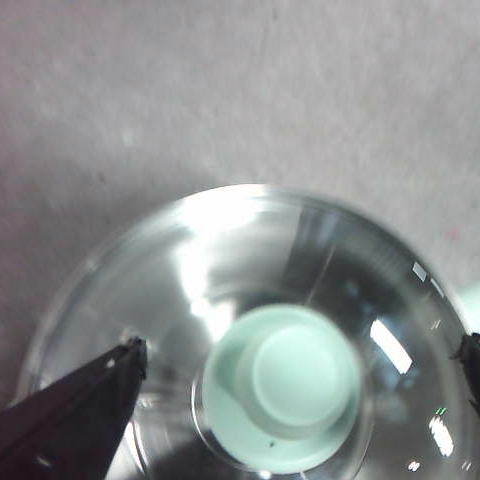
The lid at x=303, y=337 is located 0.005 m from the end effector's fingertips.
